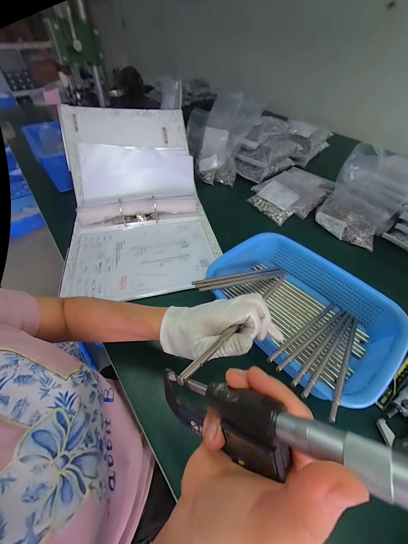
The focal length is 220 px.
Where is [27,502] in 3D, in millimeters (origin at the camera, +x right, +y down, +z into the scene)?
(-122, 159, 150)

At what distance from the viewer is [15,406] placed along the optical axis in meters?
0.184

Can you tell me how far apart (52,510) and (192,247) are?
1.430 ft

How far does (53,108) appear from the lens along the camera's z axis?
39.42 inches

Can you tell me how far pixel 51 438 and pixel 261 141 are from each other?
778 millimetres

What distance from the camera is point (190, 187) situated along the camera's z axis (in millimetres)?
595

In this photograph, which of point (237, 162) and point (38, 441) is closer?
point (38, 441)

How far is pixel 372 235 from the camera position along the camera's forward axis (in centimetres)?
52.0

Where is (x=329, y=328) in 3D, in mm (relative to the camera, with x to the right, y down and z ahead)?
(201, 91, 347)

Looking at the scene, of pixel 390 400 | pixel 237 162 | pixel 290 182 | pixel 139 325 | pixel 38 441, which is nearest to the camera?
pixel 38 441

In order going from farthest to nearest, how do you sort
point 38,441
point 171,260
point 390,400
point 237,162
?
point 237,162 > point 171,260 > point 390,400 > point 38,441

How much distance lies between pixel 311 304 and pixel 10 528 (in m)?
0.441

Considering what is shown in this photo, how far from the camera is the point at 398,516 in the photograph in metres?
0.240

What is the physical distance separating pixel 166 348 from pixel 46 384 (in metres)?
0.119

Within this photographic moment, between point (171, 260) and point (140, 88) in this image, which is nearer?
point (171, 260)

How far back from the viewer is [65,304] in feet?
1.028

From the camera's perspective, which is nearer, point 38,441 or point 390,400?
point 38,441

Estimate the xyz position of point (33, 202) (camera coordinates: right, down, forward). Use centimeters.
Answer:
(-106.1, -43.3, 135.4)

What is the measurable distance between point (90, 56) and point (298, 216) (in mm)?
930

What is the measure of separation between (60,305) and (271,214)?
0.520m

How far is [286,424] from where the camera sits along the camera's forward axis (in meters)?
0.117

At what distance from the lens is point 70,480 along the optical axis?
175mm

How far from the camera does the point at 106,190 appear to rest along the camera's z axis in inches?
22.32
